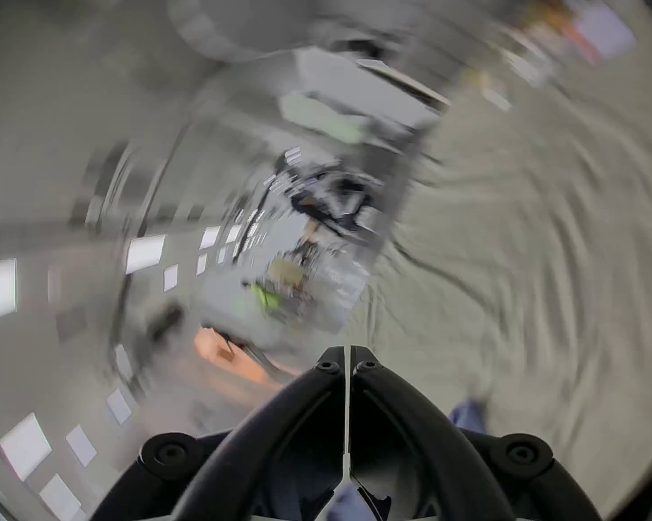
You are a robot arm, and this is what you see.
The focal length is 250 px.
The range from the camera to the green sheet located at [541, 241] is 0.33 meters.
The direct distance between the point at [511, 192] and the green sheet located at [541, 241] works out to 0.18 meters.
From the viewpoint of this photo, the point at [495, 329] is 0.36 meters away.
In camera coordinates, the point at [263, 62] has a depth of 5.27 meters.
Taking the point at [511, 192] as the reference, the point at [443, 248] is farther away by 0.19 meters.
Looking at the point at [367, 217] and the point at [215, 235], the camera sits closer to the point at [367, 217].
